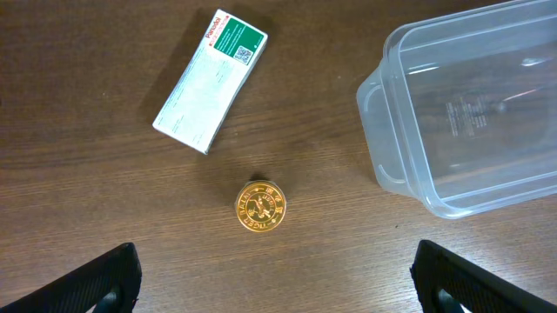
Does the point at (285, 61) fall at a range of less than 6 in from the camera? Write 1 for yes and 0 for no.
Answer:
0
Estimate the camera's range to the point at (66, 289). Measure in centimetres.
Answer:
Roughly 6.4 cm.
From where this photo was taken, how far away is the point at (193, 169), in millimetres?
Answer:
About 267 mm.
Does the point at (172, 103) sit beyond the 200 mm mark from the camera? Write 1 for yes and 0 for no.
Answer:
1
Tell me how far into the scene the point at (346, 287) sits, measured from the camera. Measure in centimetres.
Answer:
27.0 cm or so.
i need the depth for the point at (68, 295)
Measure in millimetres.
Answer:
Looks like 64 mm.
